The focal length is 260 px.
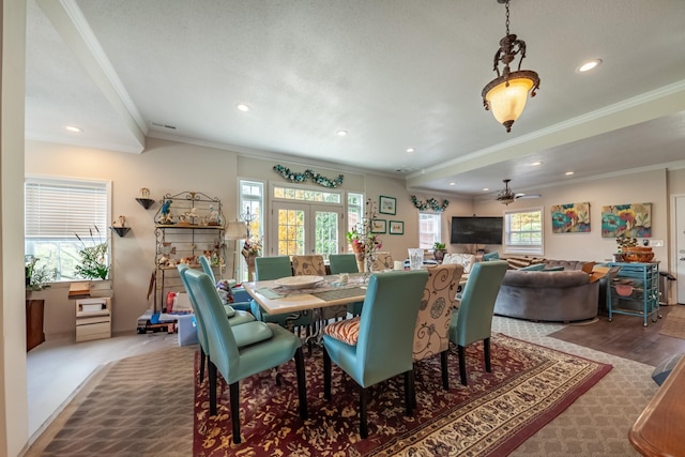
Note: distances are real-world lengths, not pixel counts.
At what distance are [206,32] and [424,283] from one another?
2310mm

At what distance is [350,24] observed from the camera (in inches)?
69.4

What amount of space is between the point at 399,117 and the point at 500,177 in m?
3.23

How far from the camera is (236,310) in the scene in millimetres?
2561

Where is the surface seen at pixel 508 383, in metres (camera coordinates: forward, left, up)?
(2.09, -1.36, -1.27)

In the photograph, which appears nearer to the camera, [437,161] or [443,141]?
[443,141]

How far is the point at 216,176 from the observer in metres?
4.05

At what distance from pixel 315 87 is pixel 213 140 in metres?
2.22

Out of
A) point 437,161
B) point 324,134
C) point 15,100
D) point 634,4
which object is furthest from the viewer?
point 437,161

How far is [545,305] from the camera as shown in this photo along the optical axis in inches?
143

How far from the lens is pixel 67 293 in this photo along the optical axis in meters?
3.20

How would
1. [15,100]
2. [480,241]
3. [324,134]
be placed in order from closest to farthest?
1. [15,100]
2. [324,134]
3. [480,241]

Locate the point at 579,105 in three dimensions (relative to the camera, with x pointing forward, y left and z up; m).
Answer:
(2.79, -2.59, 1.35)

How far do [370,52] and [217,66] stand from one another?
132 cm

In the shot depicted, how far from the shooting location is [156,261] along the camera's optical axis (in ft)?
11.7

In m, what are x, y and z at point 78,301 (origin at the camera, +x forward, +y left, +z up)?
(3.12, 3.22, -0.89)

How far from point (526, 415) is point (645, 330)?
3.11 m

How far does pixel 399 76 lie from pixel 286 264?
7.64 ft

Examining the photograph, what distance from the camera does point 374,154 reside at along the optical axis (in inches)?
180

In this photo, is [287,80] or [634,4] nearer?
[634,4]

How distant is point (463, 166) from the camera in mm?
4688

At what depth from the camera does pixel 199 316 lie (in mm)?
1785

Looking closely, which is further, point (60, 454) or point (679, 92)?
point (679, 92)
